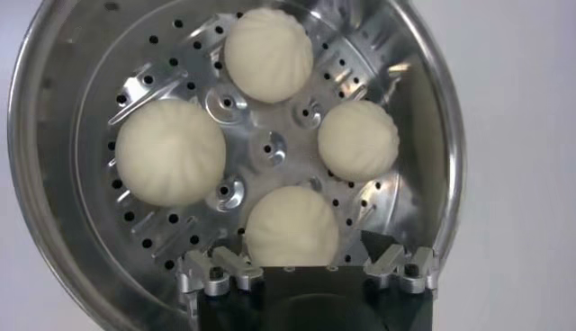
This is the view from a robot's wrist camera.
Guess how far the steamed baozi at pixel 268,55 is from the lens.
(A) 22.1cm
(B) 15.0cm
(A) 22.1cm
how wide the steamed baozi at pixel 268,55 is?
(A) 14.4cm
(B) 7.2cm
(B) 7.2cm
